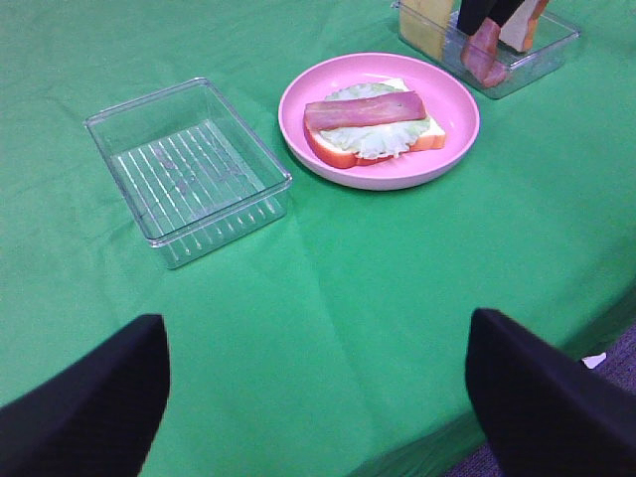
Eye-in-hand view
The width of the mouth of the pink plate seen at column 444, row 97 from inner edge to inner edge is 20.0 cm.
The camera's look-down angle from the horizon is 52 degrees.
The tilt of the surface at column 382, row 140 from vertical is 81 degrees.
